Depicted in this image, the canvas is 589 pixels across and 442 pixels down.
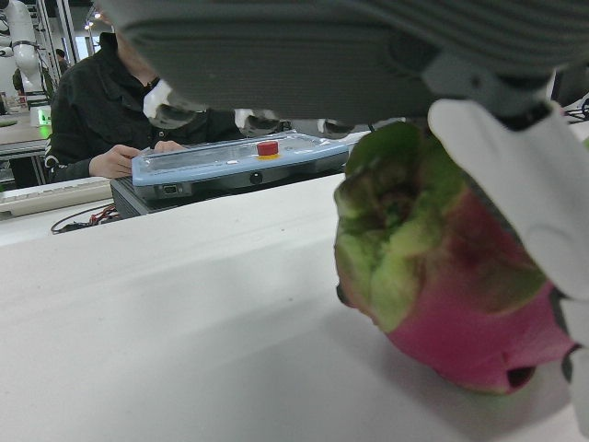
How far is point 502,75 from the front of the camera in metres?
0.07

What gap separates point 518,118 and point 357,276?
0.269 ft

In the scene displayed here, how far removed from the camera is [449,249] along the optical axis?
0.403 feet

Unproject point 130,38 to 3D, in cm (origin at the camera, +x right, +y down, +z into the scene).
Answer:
(-3.1, -3.4, 8.0)

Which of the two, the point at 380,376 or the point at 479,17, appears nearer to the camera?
the point at 479,17

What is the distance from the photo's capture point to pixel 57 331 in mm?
240

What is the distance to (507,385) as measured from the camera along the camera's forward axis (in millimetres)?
155

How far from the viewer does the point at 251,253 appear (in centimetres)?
32.1

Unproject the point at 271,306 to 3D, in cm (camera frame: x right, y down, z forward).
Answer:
(-1.4, 5.1, 24.8)

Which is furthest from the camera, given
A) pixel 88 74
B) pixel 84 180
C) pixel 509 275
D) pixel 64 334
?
pixel 88 74

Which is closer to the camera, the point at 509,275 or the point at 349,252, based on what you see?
the point at 509,275

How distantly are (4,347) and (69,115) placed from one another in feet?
3.55

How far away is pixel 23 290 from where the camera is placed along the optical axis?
29.0 cm

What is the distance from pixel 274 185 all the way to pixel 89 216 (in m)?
0.35

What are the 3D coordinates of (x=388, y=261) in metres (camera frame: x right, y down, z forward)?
(0.029, 0.013, 0.133)

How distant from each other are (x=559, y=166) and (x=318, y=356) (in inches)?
6.00

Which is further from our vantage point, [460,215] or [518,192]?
[460,215]

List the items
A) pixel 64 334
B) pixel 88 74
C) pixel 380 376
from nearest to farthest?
1. pixel 380 376
2. pixel 64 334
3. pixel 88 74

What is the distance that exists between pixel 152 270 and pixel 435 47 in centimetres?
27.3

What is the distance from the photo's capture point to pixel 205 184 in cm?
53.6

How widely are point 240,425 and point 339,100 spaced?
5.22 inches

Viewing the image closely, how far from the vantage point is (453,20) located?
0.06 metres

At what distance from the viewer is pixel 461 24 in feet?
0.21
